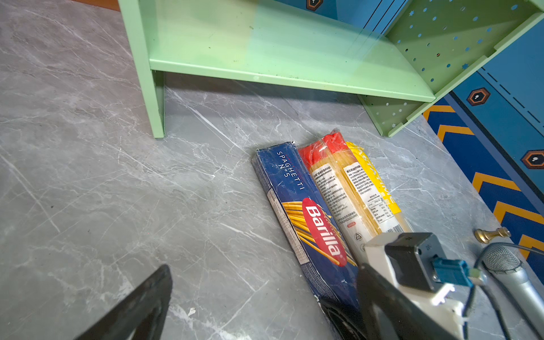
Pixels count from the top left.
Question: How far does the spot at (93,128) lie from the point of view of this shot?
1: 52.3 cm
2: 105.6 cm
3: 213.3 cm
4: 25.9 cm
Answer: 4: 25.9 cm

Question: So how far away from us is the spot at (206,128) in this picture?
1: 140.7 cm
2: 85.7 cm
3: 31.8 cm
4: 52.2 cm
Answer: 3: 31.8 cm

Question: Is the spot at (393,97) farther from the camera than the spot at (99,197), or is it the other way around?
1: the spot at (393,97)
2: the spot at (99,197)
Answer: 1: the spot at (393,97)

